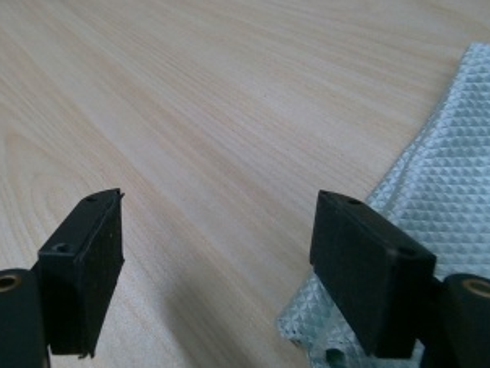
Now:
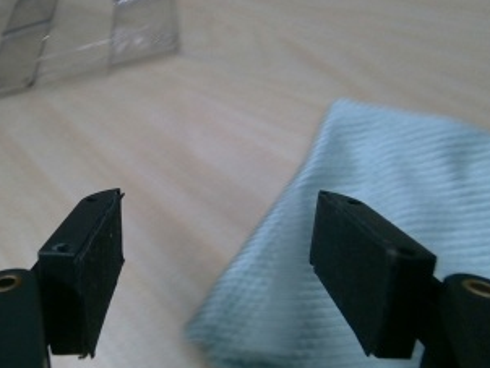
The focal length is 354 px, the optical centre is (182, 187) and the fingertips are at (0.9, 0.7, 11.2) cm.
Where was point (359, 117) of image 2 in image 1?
out of view
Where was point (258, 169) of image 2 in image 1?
[363, 133]
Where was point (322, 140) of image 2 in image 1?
[453, 98]
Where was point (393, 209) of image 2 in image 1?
out of view
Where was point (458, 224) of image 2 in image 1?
out of view
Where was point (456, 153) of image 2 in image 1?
out of view
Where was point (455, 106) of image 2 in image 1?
out of view
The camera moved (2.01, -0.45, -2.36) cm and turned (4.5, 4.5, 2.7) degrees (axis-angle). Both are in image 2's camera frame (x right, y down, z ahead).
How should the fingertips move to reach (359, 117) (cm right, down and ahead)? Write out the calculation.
In image 1: out of view, so can't triangulate
Estimated depth ≈ 14.7 cm
Right of the camera = (x - centre x) · depth / focal length = (359 - 182) · 14.7 / 354 = 7.4 cm
Down from the camera = (y - centre y) · depth / focal length = (117 - 187) · 14.7 / 354 = -2.9 cm
From the fingertips = (right, down, depth) - fingertips = (7.4, -2.9, 14.7) - (0.9, 0.7, 11.2) = (6.5, -3.6, 3.5) cm
If I closed now, would that point be between the fingertips? no
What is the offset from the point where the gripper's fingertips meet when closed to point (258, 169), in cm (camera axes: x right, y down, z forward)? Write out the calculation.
In image 1: (363, 133)
Lens distortion: small
Corrected for the turn = (363, 133) rotated by (-4.5, -4.5, -2.7) degrees = (326, 155)
Parallax in x = 326 - 258 = 68 px
Pixels from centre = 326 - 182 = 144 px
Depth = (focal length · move right - pixels from centre · move ahead) / parallax = (354 · 2.01 - 144 · (-2.36)) / 68 = (711.54 - (-339.84)) / 68 = 1051.38 / 68 = 15.5 cm
Right of the camera = (x - centre x) · depth / focal length = (258 - 182) · 15.5 / 354 = 3.3 cm
Down from the camera = (y - centre y) · depth / focal length = (169 - 187) · 15.5 / 354 = -0.8 cm
From the fingertips = (right, down, depth) - fingertips = (3.3, -0.8, 15.5) - (0.9, 0.7, 11.2) = (2.4, -1.5, 4.3) cm
If I closed now, would that point be between the fingertips? no
